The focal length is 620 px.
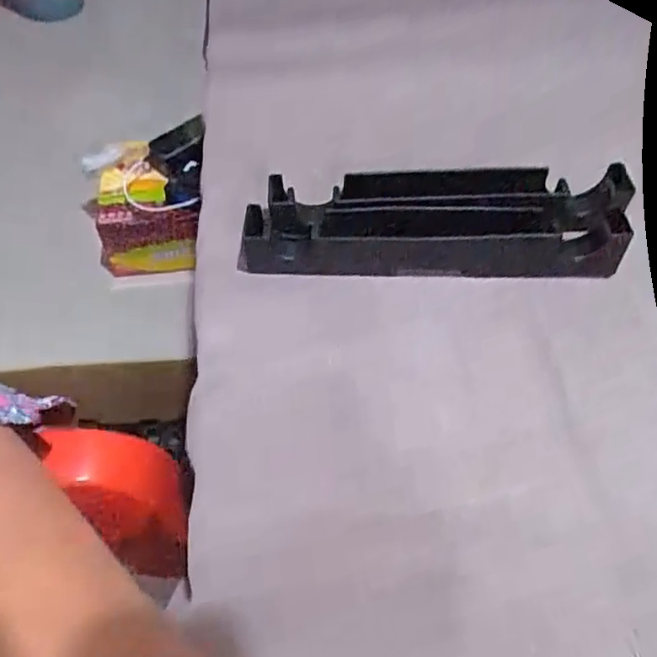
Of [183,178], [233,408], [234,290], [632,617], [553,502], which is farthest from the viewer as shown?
[183,178]

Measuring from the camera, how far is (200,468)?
275mm

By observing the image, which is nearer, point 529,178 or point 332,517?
point 332,517

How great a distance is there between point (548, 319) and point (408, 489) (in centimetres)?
12.0

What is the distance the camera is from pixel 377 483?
0.267 metres

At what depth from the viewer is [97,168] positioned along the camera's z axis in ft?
3.520

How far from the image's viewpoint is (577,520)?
0.834 ft

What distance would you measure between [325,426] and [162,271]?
0.808 meters

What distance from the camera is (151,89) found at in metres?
0.876

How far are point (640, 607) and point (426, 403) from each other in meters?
0.114

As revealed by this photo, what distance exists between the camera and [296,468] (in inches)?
10.86

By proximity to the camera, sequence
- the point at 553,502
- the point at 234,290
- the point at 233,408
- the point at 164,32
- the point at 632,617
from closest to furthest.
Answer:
1. the point at 632,617
2. the point at 553,502
3. the point at 233,408
4. the point at 234,290
5. the point at 164,32

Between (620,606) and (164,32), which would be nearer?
(620,606)

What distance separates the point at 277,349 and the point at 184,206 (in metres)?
0.691

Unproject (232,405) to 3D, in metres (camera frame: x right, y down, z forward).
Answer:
(-0.046, 0.037, 0.295)

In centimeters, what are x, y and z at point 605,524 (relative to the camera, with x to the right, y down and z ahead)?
(11.3, 8.0, 25.4)

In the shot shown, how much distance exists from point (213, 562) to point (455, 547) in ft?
0.317

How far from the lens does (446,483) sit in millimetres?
265

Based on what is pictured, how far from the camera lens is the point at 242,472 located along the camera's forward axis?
276mm

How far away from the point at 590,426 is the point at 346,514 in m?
0.119

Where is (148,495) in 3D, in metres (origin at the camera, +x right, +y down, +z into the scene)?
(-0.080, 0.074, 0.277)

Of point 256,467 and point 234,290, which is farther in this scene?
point 234,290

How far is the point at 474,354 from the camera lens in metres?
0.303
